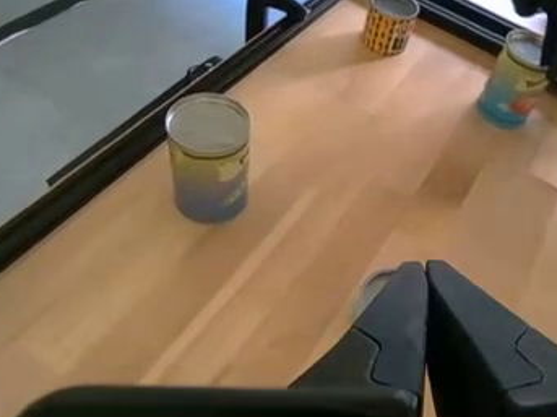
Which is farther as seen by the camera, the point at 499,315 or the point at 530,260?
the point at 530,260

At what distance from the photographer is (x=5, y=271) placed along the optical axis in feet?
1.51

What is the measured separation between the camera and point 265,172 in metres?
0.54

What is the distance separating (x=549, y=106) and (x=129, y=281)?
0.56m

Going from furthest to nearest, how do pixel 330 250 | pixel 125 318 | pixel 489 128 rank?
pixel 489 128
pixel 330 250
pixel 125 318

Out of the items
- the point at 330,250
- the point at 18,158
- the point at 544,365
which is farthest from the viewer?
the point at 18,158

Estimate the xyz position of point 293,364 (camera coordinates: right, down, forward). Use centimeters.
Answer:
(1.3, 12.4, 42.8)

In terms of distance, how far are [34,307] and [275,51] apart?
15.37 inches

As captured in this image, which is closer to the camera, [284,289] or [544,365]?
[544,365]

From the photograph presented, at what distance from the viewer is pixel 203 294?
0.46m

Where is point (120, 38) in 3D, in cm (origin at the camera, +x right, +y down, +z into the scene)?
(-55.2, -61.2, 197.9)

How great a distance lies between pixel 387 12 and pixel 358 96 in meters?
0.12

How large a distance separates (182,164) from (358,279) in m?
0.18

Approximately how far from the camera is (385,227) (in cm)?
51.3

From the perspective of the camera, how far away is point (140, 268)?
46.9 cm

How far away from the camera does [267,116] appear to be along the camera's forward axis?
591 mm

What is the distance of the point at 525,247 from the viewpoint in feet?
1.68

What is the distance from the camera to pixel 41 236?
1.567 ft

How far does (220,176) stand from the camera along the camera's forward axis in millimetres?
450

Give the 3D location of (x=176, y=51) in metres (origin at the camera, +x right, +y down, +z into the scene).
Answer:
(-0.359, -0.570, 1.967)

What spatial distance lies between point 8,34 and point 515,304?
1956 millimetres

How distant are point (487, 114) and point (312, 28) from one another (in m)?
0.26

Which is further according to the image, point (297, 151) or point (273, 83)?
point (273, 83)
